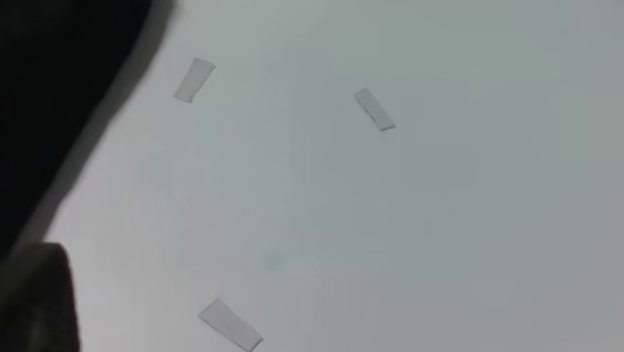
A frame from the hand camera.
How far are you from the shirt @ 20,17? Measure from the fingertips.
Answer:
About 346 mm straight-line.
